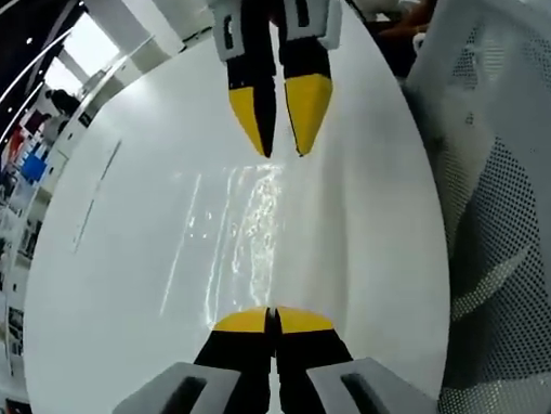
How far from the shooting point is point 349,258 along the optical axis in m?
0.169

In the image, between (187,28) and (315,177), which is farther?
(187,28)

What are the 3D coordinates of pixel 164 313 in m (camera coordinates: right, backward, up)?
(-0.116, -0.202, -0.113)

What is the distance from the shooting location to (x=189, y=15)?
2.851 meters

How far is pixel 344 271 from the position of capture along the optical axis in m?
0.165

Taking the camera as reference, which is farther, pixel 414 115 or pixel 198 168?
pixel 198 168

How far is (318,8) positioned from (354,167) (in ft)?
0.468

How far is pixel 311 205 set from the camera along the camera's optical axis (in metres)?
0.201

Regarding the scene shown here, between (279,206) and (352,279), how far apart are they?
93 millimetres

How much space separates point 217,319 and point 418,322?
0.165 metres

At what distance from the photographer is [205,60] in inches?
19.44

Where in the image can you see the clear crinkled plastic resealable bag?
(257,233)

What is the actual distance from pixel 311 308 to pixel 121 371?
257 mm

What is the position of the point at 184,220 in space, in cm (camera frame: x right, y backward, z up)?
(-10.4, -24.9, -1.6)

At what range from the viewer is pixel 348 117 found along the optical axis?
232mm

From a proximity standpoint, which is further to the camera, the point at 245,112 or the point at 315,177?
the point at 315,177

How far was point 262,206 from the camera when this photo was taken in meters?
0.219

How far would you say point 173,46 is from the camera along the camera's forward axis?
2.966 metres
